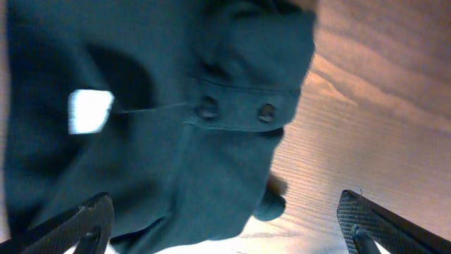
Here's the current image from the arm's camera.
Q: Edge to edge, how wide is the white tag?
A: 3.7 cm
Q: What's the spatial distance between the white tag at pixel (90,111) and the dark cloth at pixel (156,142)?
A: 6.3 cm
